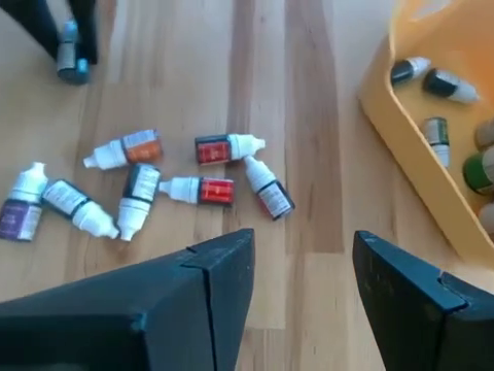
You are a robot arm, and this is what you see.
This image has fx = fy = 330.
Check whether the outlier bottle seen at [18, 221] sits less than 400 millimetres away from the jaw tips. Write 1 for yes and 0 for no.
1
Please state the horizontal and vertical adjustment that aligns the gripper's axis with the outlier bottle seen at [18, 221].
left by 160 millimetres / down by 30 millimetres
